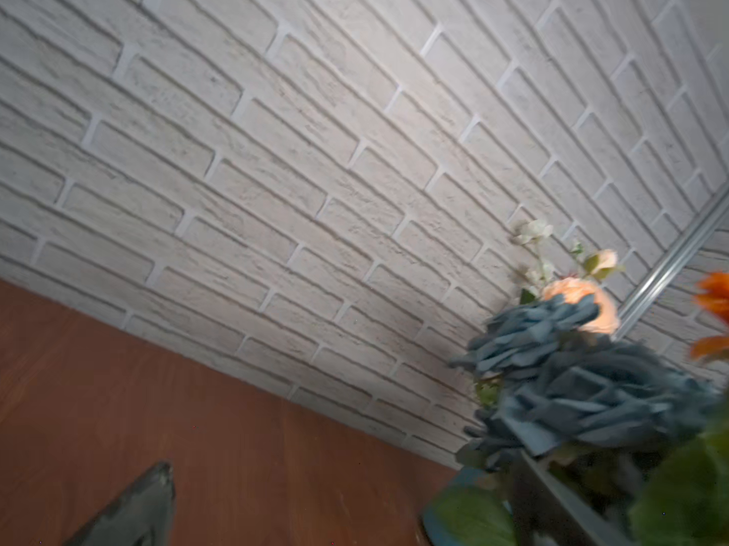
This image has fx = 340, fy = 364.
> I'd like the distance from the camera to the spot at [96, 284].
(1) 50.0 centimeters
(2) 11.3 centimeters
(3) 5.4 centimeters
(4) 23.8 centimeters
1
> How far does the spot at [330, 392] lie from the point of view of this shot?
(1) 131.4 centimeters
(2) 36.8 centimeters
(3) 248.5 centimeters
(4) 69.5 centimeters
4
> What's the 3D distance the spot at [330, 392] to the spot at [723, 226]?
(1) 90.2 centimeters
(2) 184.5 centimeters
1
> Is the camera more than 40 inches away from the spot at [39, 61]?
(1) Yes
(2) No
2
